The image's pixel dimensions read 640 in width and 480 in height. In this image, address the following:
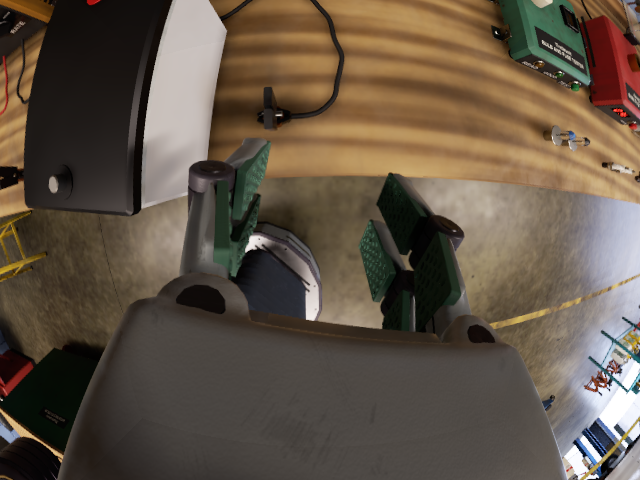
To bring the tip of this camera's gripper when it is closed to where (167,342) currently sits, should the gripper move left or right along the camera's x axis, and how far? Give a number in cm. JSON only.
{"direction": "left", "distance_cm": 2.0}

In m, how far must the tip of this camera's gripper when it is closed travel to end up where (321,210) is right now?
1.122

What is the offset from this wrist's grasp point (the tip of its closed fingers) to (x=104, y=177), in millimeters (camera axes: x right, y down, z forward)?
(-170, -36, 27)

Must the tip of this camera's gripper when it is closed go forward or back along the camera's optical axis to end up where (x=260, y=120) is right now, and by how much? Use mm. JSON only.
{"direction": "forward", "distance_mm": 171}

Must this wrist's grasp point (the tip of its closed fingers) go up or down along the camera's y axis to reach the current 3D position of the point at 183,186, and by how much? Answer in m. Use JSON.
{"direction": "up", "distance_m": 0.046}

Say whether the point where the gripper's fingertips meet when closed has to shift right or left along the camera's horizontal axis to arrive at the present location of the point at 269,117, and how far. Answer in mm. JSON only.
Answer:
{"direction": "left", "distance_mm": 53}

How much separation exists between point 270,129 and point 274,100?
38 millimetres

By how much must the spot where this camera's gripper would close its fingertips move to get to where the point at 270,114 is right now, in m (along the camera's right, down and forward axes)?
(-0.052, -0.118, 0.124)

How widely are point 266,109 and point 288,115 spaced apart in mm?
61

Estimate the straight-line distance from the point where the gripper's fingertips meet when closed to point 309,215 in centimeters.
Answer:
112.4

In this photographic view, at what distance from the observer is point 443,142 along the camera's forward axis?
33.7 cm

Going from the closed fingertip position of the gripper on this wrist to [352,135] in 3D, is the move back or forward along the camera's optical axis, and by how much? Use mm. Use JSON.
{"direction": "forward", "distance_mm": 201}

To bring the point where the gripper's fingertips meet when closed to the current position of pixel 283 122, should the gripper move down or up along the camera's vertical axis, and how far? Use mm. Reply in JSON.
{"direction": "up", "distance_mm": 133}

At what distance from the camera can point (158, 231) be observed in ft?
4.002

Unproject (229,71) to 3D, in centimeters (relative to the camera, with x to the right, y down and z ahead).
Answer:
(-12.3, -23.0, 29.4)

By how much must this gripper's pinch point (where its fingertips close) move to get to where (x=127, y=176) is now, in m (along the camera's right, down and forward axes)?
(-0.145, -0.034, 0.029)

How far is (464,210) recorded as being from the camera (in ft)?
4.211

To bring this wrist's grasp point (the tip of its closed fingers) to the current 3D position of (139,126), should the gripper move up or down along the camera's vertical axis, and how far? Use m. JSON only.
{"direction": "up", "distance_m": 0.073}

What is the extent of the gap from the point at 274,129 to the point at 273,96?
3.9cm

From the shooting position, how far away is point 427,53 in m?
0.298
